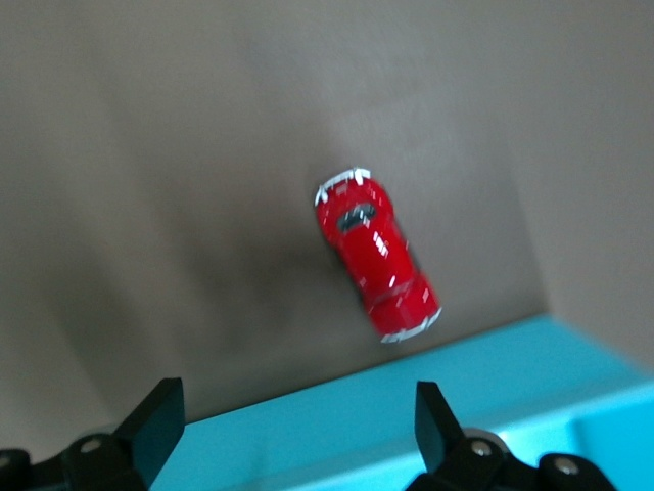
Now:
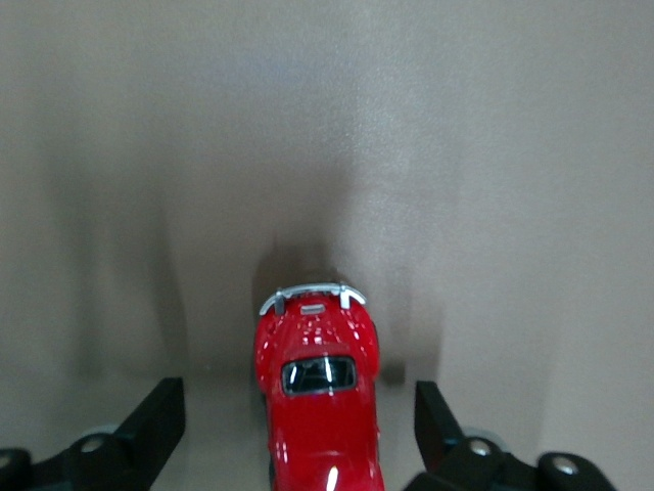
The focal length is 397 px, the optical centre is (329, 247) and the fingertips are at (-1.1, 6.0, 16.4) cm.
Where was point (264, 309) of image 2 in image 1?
[316, 201]
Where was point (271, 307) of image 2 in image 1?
[320, 198]
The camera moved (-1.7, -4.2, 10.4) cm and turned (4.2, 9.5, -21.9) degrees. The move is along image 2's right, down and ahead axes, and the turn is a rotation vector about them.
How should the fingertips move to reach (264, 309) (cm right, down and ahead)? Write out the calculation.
Same point in image 1: (316, 201)
Lens distortion: small
Without the rotation = (316, 201) rotated by (-4.2, -9.5, 21.9) degrees = (264, 215)
Disparity in y = 215 - 309 = -94 px
Pixels from centre = 215 - 247 = -32 px
Depth = (focal length · move down - pixels from centre · move ahead) / disparity = (397 · (-4.2) - (-32) · 10.4) / (-94) = (-1667.4 - (-332.8)) / (-94) = -1334.6 / (-94) = 14.2 cm
Right of the camera = (x - centre x) · depth / focal length = (264 - 329) · 14.2 / 397 = -2.3 cm
Down from the camera = (y - centre y) · depth / focal length = (309 - 247) · 14.2 / 397 = 2.2 cm
From the fingertips = (right, down, depth) - fingertips = (-2.3, 2.2, 14.2) - (-1.1, 6.0, 16.4) = (-1.2, -3.8, -2.2) cm
Would closing now pinch that exact spot? no
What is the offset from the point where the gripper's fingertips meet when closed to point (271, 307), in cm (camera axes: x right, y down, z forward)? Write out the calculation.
Same point in image 1: (320, 198)
Lens distortion: small
Without the rotation = (320, 198) rotated by (-4.2, -9.5, 21.9) degrees = (269, 214)
Disparity in y = 214 - 307 = -93 px
Pixels from centre = 214 - 247 = -33 px
Depth = (focal length · move down - pixels from centre · move ahead) / disparity = (397 · (-4.2) - (-33) · 10.4) / (-93) = (-1667.4 - (-343.2)) / (-93) = -1324.2 / (-93) = 14.2 cm
Right of the camera = (x - centre x) · depth / focal length = (271 - 329) · 14.2 / 397 = -2.1 cm
Down from the camera = (y - centre y) · depth / focal length = (307 - 247) · 14.2 / 397 = 2.1 cm
From the fingertips = (right, down, depth) - fingertips = (-2.1, 2.1, 14.2) - (-1.1, 6.0, 16.4) = (-1.0, -3.9, -2.2) cm
Would closing now pinch that exact spot? no
